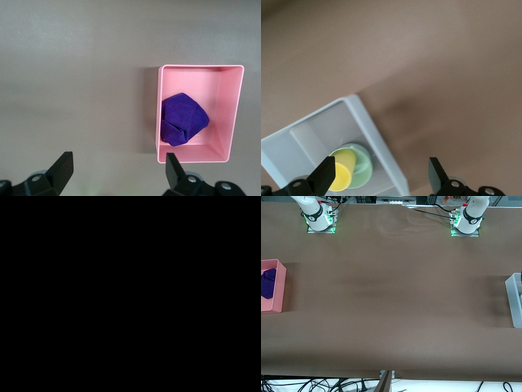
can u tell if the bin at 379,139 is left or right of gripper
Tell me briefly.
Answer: Left, as far as I can tell.
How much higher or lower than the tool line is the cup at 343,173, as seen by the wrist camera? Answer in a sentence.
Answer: Shift 11.0 cm down to line up.
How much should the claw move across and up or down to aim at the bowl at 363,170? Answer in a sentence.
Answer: Move 6.5 cm left and 14.0 cm down.
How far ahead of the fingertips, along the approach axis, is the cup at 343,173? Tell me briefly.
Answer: Roughly 16.1 cm ahead of the tips.
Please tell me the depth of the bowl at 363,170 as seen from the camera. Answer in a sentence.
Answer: I'd estimate 40.4 cm.
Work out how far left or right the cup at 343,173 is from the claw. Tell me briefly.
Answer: 9.6 cm left to line up with the cup at 343,173.
